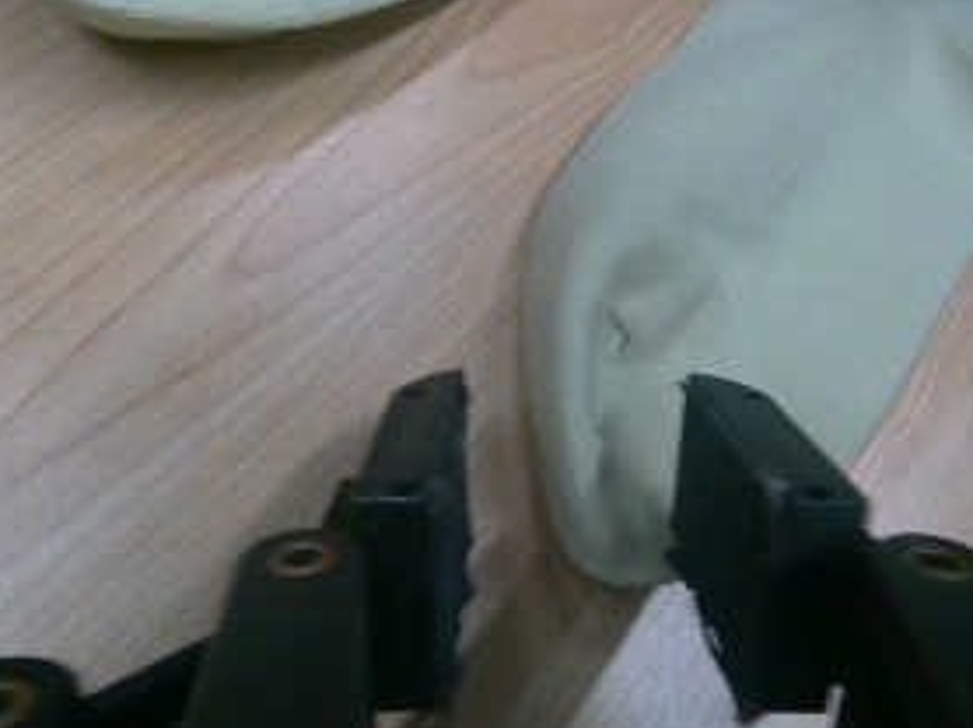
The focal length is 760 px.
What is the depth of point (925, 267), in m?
0.142
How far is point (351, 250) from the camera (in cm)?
12.1
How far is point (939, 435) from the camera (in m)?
0.132
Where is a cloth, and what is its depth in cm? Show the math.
Location: (789, 183)
Edges: (618, 106), (917, 355)
Size in pixels = √((917 − 618)² + (355 − 106)²) = 389 px
Actual size ≈ 6.9 cm
Distance = focal length × actual size ÷ size in pixels = 760 × 6.9 ÷ 389 = 13.5 cm
